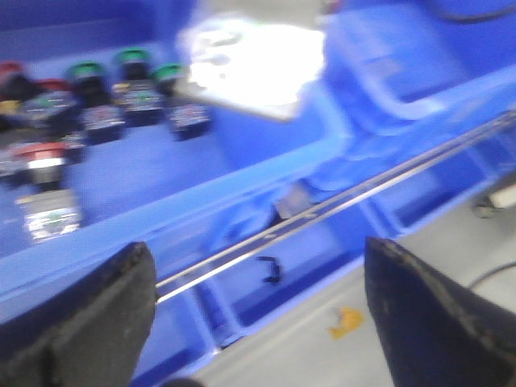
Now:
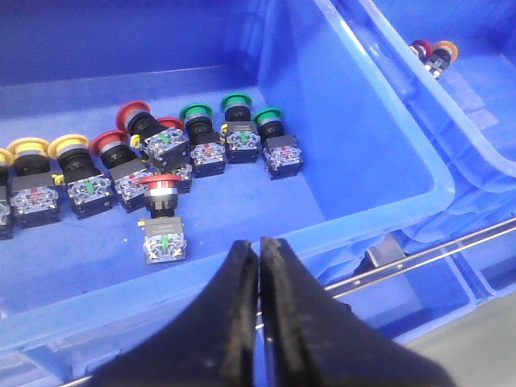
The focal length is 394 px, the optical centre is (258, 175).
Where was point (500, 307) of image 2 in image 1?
[412, 242]
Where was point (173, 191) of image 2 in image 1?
[60, 161]
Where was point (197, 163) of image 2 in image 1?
[85, 128]
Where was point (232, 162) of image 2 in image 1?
[130, 125]
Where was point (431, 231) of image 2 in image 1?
[336, 179]
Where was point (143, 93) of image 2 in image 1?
[17, 53]
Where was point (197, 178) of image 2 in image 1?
[92, 145]
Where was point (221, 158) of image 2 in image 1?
[114, 122]
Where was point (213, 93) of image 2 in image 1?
[103, 49]
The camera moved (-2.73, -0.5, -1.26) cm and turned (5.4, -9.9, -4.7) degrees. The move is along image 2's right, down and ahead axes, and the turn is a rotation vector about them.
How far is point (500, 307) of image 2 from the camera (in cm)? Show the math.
In image 1: (412, 242)
Lens distortion: small
Without the rotation = (412, 242) rotated by (-5.4, 9.9, 4.7) degrees = (493, 306)
Parallax in x = 493 − 500 = -7 px, too small to triangulate
Estimated depth ≈ 133.8 cm
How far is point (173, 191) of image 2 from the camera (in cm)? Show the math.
In image 1: (60, 161)
Lens distortion: small
Without the rotation = (60, 161) rotated by (-5.4, 9.9, 4.7) degrees = (139, 185)
Parallax in x = 139 − 173 = -34 px
Pixels from centre = 139 − 258 = -119 px
Depth = (focal length × move right − pixels from centre × move ahead) / parallax = (394 × (-2.73) − (-119) × (-1.26)) / (-34) = (-1075.62 − 149.94) / (-34) = -1225.56 / (-34) = 36.0 cm
